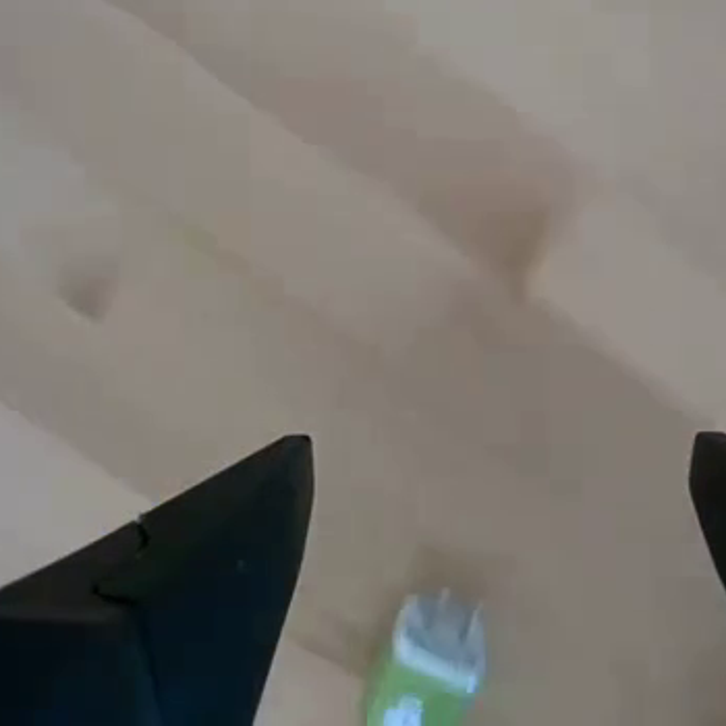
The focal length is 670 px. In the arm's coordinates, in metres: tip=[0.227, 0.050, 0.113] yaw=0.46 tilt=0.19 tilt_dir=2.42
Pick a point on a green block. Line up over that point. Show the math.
Green block: pixel (426, 660)
Spot straight below the gripper: (505, 339)
Offset right in the picture: about -0.024 m
Offset up in the picture: about -0.104 m
Picture right, in the arm's axes = (cos(yaw), sin(yaw)) = (cos(0.46), sin(0.46)) = (0.896, 0.444)
Picture up, in the arm's axes = (-sin(yaw), cos(yaw)) = (-0.444, 0.896)
Move = offset right * picture right + offset up * picture up = -0.024 * (0.896, 0.444) + (-0.104) * (-0.444, 0.896) = (0.025, -0.104) m
Goal = tip + move = (0.227, 0.050) + (0.025, -0.104) = (0.252, -0.054) m
Distance to move = sqrt(0.025^2 + (-0.104)^2) = 0.107 m
Already lined up (within 0.02 m)? 0.107 >= 0.02, so no
